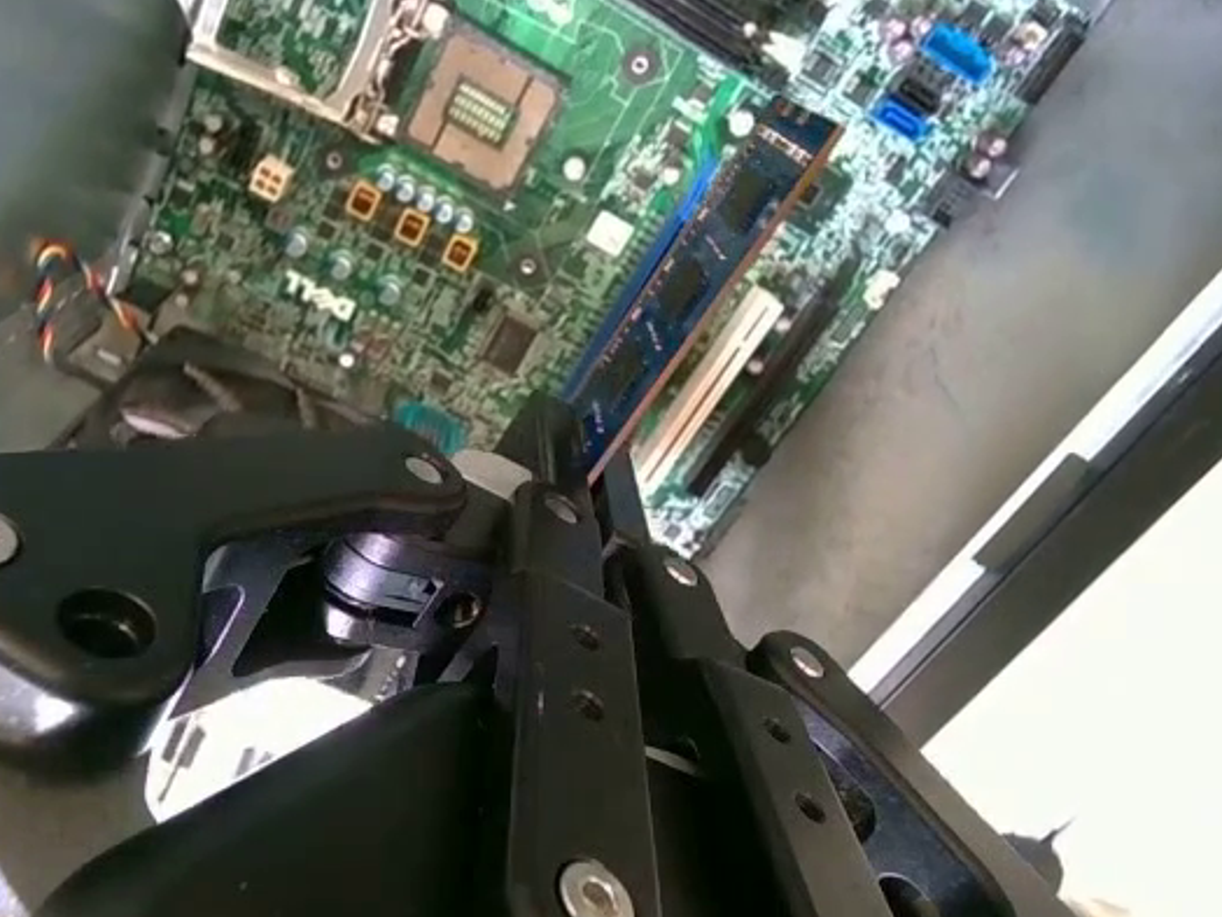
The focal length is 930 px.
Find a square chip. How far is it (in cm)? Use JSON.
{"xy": [486, 110], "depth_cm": 30.3}
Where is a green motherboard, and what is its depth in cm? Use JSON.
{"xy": [423, 232], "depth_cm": 31.7}
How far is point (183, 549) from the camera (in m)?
0.080
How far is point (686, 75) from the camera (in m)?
0.298
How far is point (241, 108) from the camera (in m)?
0.304
